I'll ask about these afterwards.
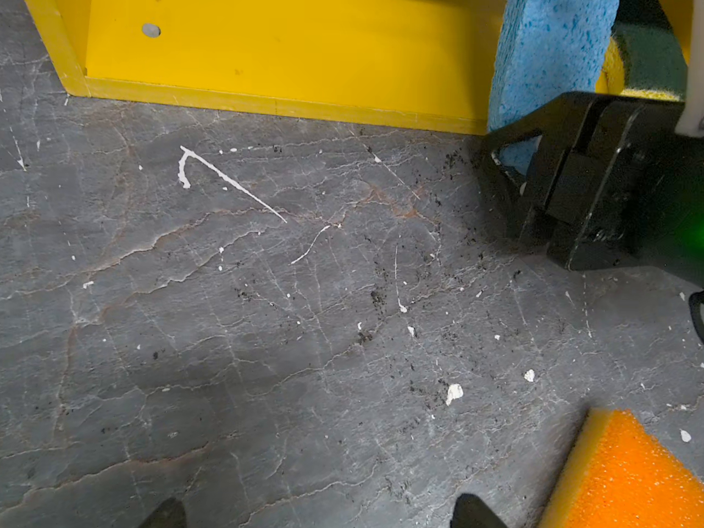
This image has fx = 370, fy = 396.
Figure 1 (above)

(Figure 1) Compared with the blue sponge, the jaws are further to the left in the image.
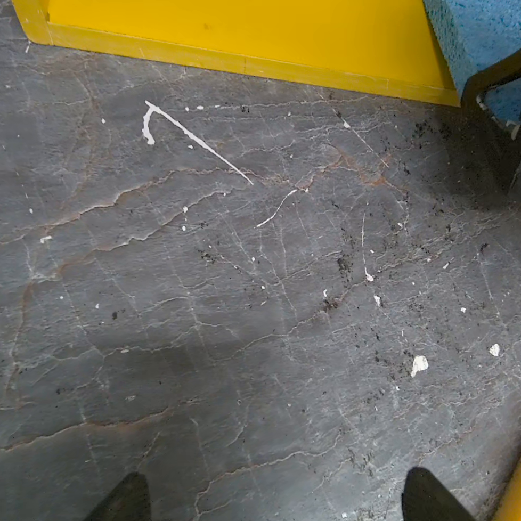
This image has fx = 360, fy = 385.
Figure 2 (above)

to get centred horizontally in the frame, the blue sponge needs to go left.
